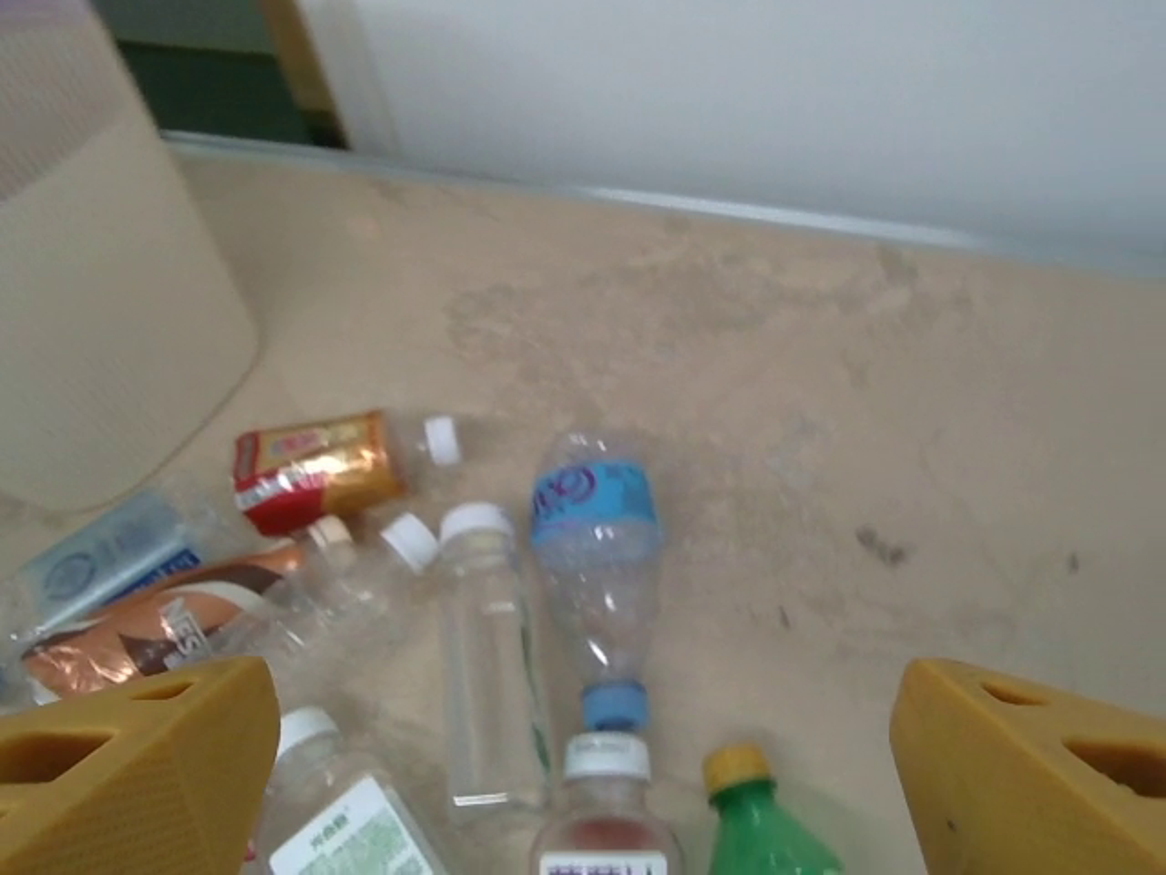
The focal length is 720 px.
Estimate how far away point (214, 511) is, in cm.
42.0
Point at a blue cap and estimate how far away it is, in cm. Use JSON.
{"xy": [613, 706], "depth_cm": 33.3}
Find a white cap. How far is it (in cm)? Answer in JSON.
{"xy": [596, 755], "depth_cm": 31.8}
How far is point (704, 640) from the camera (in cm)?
38.7
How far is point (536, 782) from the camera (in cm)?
32.3
